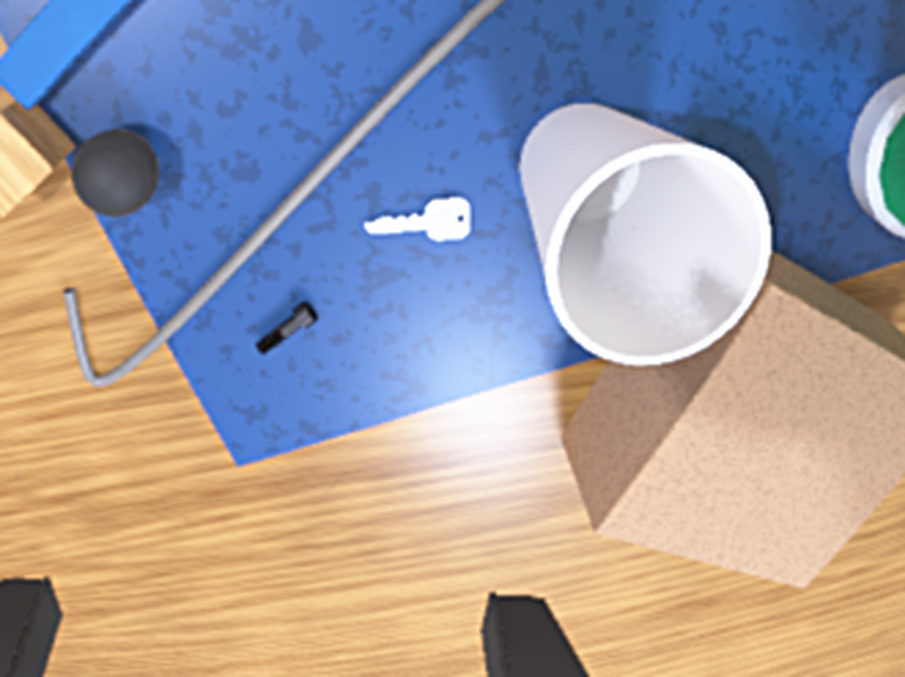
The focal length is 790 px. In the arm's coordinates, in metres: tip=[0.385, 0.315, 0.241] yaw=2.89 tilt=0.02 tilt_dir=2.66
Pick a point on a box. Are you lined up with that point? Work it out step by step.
Box: at (761, 434)
Going straight down, the gripper lands at: (309, 117)
Error right in the picture ~ 0.219 m
Error up in the picture ~ -0.115 m
Picture right, in the arm's axes = (cos(yaw), sin(yaw)) = (cos(2.89), sin(2.89)) = (-0.969, 0.249)
Picture up, in the arm's axes = (-sin(yaw), cos(yaw)) = (-0.249, -0.969)
Move = error right * picture right + error up * picture up = 0.219 * (-0.969, 0.249) + (-0.115) * (-0.249, -0.969) = (-0.184, 0.166) m
Target = tip + move = (0.385, 0.315) + (-0.184, 0.166) = (0.201, 0.481) m
Distance to move = sqrt((-0.184)**2 + 0.166**2) = 0.248 m
Lined up (within 0.02 m)? 0.248 >= 0.02, so no
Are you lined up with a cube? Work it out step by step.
Cube: at (12, 154)
Going straight down, the gripper lands at: (309, 117)
Error right in the picture ~ -0.127 m
Error up in the picture ~ -0.003 m
Picture right, in the arm's axes = (cos(yaw), sin(yaw)) = (cos(2.89), sin(2.89)) = (-0.969, 0.249)
Picture up, in the arm's axes = (-sin(yaw), cos(yaw)) = (-0.249, -0.969)
Move = error right * picture right + error up * picture up = -0.127 * (-0.969, 0.249) + (-0.003) * (-0.249, -0.969) = (0.124, -0.029) m
Target = tip + move = (0.385, 0.315) + (0.124, -0.029) = (0.509, 0.286) m
Distance to move = sqrt(0.124**2 + (-0.029)**2) = 0.127 m
Lined up (within 0.02 m)? 0.127 >= 0.02, so no
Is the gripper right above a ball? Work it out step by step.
Ball: at (116, 174)
Going straight down, the gripper lands at: (309, 117)
Error right in the picture ~ -0.080 m
Error up in the picture ~ -0.013 m
Picture right, in the arm's axes = (cos(yaw), sin(yaw)) = (cos(2.89), sin(2.89)) = (-0.969, 0.249)
Picture up, in the arm's axes = (-sin(yaw), cos(yaw)) = (-0.249, -0.969)
Move = error right * picture right + error up * picture up = -0.080 * (-0.969, 0.249) + (-0.013) * (-0.249, -0.969) = (0.081, -0.007) m
Target = tip + move = (0.385, 0.315) + (0.081, -0.007) = (0.466, 0.308) m
Distance to move = sqrt(0.081**2 + (-0.007)**2) = 0.081 m
Lined up (within 0.02 m)? 0.081 >= 0.02, so no
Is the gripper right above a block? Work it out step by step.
Block: at (67, 26)
Going straight down, the gripper lands at: (309, 117)
Error right in the picture ~ -0.102 m
Error up in the picture ~ 0.049 m
Picture right, in the arm's axes = (cos(yaw), sin(yaw)) = (cos(2.89), sin(2.89)) = (-0.969, 0.249)
Picture up, in the arm's axes = (-sin(yaw), cos(yaw)) = (-0.249, -0.969)
Move = error right * picture right + error up * picture up = -0.102 * (-0.969, 0.249) + 0.049 * (-0.249, -0.969) = (0.087, -0.073) m
Target = tip + move = (0.385, 0.315) + (0.087, -0.073) = (0.472, 0.242) m
Distance to move = sqrt(0.087**2 + (-0.073)**2) = 0.114 m
Lined up (within 0.02 m)? 0.114 >= 0.02, so no
